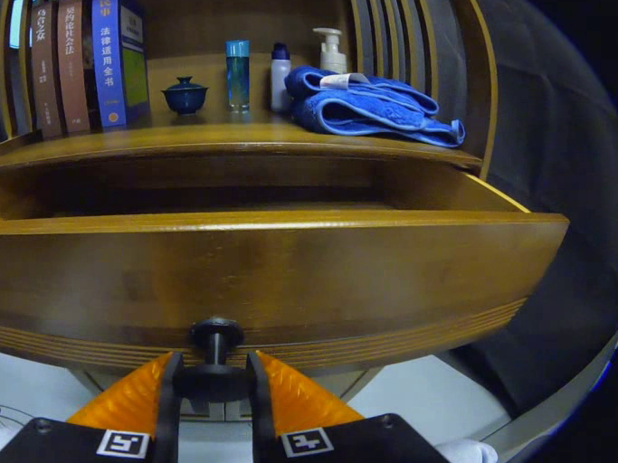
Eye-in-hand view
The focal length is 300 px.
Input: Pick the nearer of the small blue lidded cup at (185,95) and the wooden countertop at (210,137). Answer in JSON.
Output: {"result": "wooden countertop"}
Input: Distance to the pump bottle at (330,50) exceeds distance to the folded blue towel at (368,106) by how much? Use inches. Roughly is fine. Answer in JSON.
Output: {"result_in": 6}
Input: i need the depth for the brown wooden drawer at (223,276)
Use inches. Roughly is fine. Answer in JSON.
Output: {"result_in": 5}
